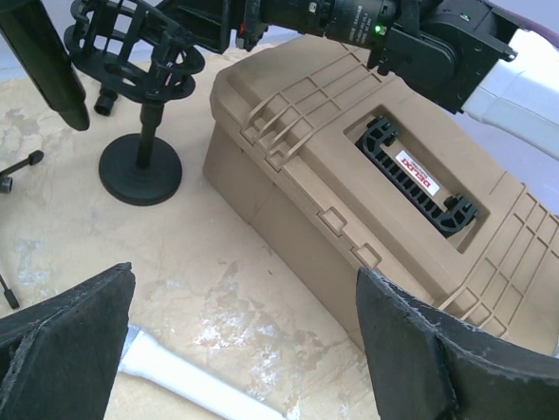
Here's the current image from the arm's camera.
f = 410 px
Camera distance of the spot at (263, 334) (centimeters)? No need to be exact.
52 cm
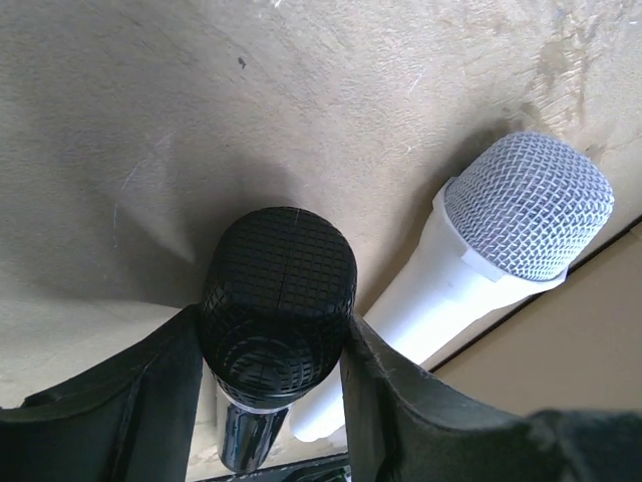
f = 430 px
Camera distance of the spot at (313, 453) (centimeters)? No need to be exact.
48 cm
